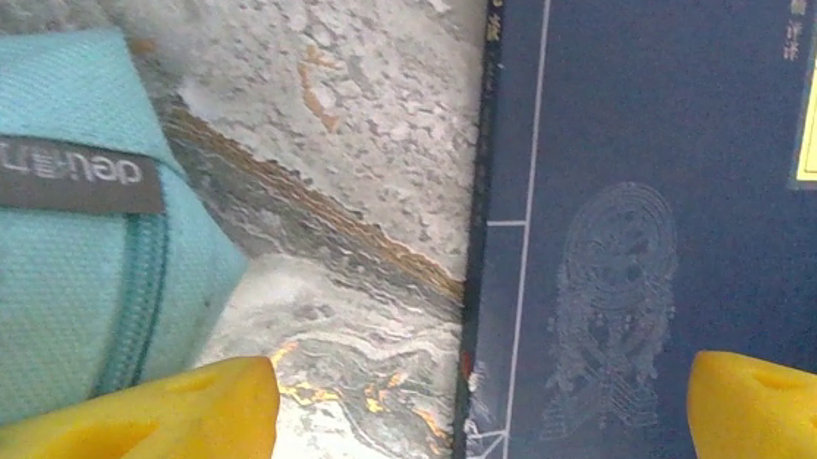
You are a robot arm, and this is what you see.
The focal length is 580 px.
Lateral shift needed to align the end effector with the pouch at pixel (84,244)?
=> Left: 5 cm.
